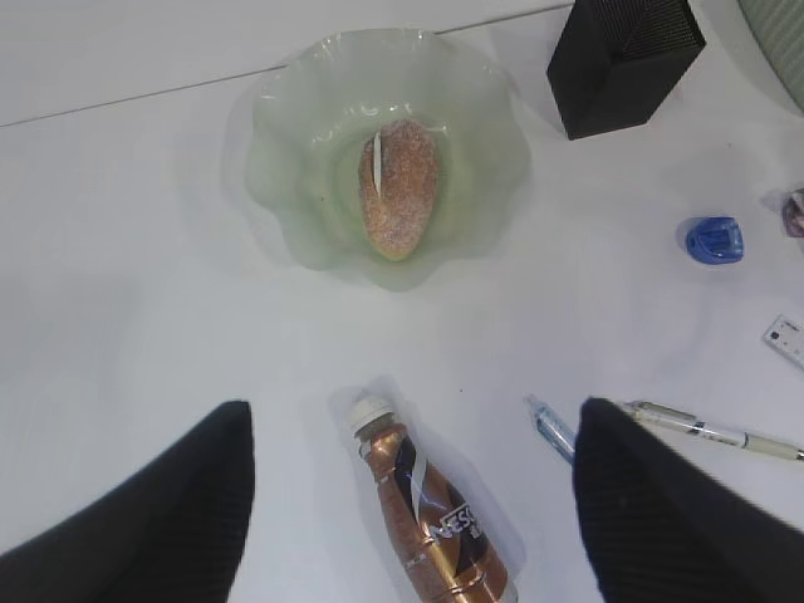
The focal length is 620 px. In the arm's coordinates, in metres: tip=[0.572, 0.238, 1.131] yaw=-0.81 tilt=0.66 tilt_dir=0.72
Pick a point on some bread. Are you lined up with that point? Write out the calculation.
Bread: pixel (397, 187)
Going straight down, the gripper lands at: (393, 460)
Offset right in the picture ≈ 0.000 m
Offset up in the picture ≈ 0.193 m
Picture right, in the arm's axes = (cos(yaw), sin(yaw)) = (cos(-0.81), sin(-0.81)) = (0.689, -0.724)
Picture up, in the arm's axes = (-sin(yaw), cos(yaw)) = (0.724, 0.689)
Move = offset right × picture right + offset up × picture up = 0.000 × (0.689, -0.724) + 0.193 × (0.724, 0.689) = (0.140, 0.133) m
New position = tip + move = (0.572, 0.238) + (0.140, 0.133) = (0.712, 0.371) m
Distance to move = √(0.140² + 0.133²) = 0.193 m
Lined up (within 0.02 m)? 0.193 ≥ 0.02, so no
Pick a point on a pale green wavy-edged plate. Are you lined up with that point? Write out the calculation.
Pale green wavy-edged plate: pixel (356, 82)
Going straight down, the gripper lands at: (393, 460)
Offset right in the picture ≈ -0.034 m
Offset up in the picture ≈ 0.305 m
Picture right, in the arm's axes = (cos(yaw), sin(yaw)) = (cos(-0.81), sin(-0.81)) = (0.689, -0.724)
Picture up, in the arm's axes = (-sin(yaw), cos(yaw)) = (0.724, 0.689)
Move = offset right × picture right + offset up × picture up = -0.034 × (0.689, -0.724) + 0.305 × (0.724, 0.689) = (0.197, 0.235) m
New position = tip + move = (0.572, 0.238) + (0.197, 0.235) = (0.769, 0.473) m
Distance to move = √(0.197² + 0.235²) = 0.307 m
Lined up (within 0.02 m)? 0.307 ≥ 0.02, so no
